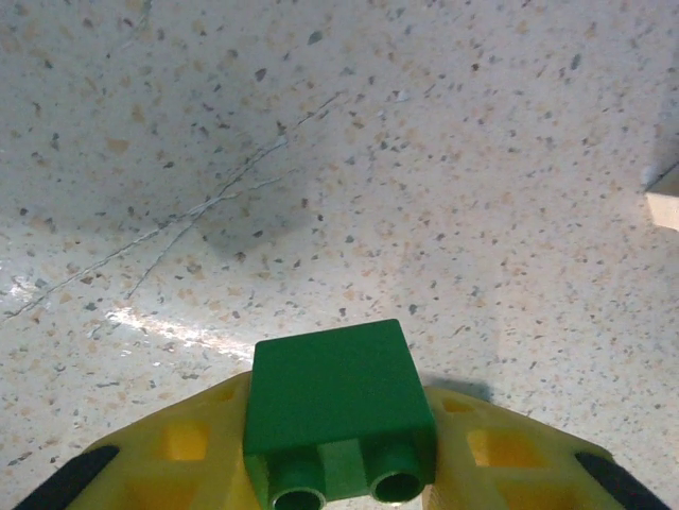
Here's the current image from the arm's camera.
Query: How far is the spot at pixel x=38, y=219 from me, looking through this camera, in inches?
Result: 4.3
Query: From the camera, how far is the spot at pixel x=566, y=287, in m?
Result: 0.177
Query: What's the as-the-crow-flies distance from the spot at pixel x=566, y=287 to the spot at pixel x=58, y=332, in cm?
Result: 18.8
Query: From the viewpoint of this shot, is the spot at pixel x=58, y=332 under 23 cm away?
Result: Yes
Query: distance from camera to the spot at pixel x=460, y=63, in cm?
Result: 13.2
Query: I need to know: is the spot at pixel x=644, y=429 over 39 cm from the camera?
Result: No
